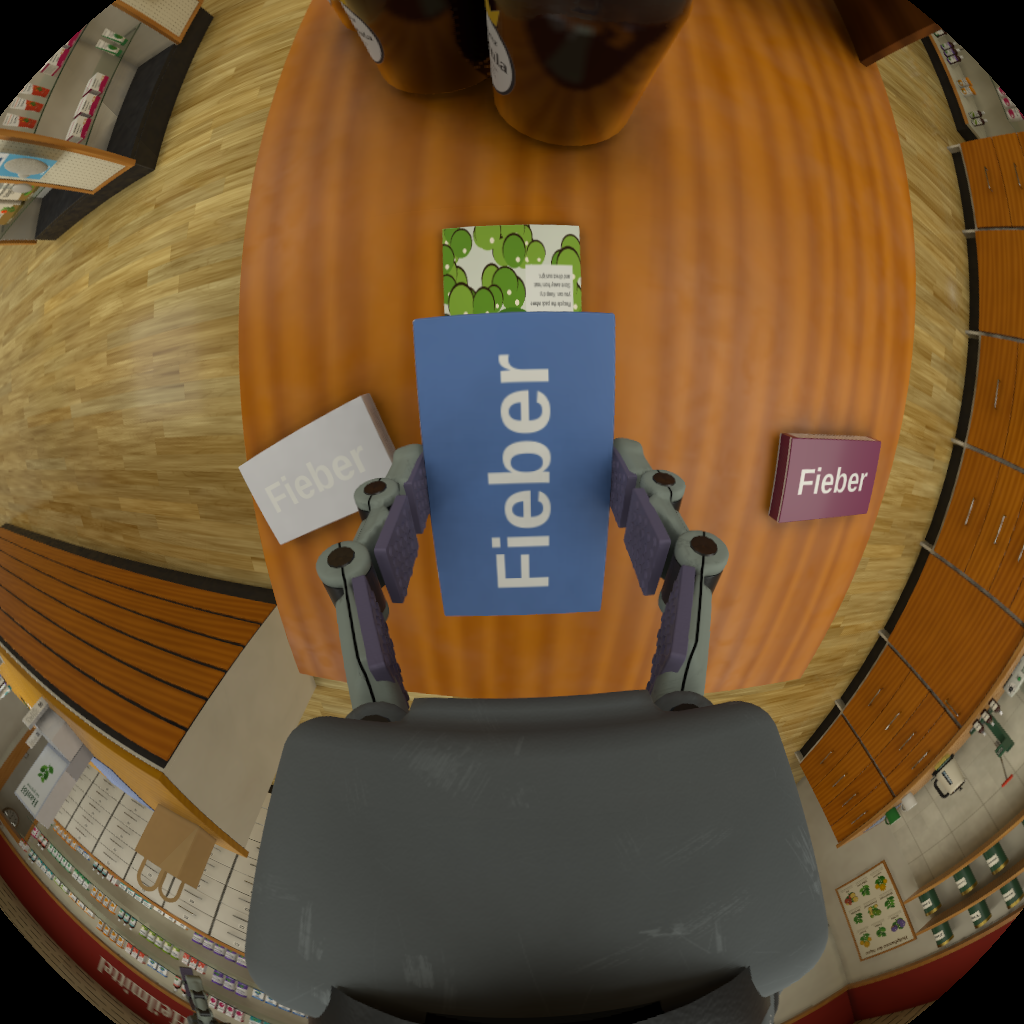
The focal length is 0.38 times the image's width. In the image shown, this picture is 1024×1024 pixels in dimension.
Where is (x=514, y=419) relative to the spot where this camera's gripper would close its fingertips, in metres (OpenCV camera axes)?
(-0.002, -0.022, -0.009)

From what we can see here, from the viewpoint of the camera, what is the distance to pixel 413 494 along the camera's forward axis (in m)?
0.125

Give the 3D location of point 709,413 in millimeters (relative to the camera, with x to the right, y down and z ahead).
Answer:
(140, -70, 247)

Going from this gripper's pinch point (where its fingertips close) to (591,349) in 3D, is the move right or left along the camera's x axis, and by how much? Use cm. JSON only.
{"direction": "right", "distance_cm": 2.4}

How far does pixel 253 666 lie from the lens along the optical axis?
108.8 centimetres

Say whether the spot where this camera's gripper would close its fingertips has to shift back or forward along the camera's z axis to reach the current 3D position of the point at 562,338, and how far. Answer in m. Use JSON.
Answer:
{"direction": "back", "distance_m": 0.020}

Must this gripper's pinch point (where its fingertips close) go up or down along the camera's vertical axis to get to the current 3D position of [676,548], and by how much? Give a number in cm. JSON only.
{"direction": "down", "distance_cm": 1.9}

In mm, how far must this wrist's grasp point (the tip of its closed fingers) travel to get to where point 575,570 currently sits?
43

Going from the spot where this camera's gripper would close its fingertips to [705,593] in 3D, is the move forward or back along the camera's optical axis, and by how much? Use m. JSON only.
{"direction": "back", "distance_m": 0.052}

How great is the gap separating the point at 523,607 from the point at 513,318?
11.3 centimetres

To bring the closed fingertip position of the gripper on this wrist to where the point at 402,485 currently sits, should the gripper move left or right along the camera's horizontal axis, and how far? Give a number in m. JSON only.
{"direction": "left", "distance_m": 0.038}

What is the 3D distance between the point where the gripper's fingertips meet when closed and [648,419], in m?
0.152

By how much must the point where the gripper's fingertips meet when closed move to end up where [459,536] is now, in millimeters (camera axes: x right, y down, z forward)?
(-23, 19, 9)

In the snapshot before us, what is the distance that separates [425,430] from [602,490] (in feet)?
0.221

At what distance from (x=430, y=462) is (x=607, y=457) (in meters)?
0.063

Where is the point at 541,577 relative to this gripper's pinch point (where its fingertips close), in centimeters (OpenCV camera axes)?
(0.9, 3.6, 1.6)

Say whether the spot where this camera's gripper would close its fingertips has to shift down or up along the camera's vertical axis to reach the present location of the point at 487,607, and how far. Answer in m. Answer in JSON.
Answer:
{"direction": "down", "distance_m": 0.050}

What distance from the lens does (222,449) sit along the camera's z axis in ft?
3.724

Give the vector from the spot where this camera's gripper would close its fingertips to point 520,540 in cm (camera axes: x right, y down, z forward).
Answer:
(0.1, 2.1, 0.9)

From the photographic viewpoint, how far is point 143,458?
113.4 centimetres
